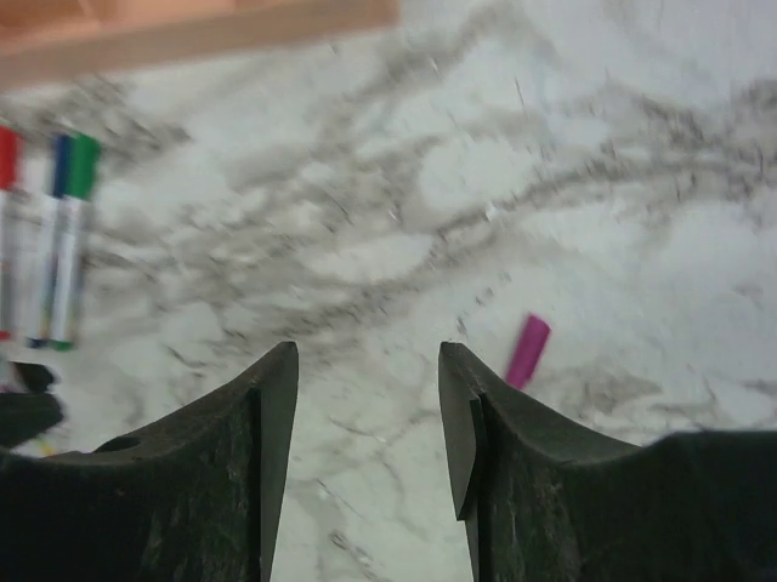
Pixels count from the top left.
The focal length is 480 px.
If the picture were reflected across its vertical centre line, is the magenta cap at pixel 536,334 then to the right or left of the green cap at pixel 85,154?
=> Left.
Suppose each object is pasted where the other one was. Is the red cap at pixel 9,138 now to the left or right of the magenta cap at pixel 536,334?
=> Right.
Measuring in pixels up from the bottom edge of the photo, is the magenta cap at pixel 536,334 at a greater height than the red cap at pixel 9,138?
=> No.
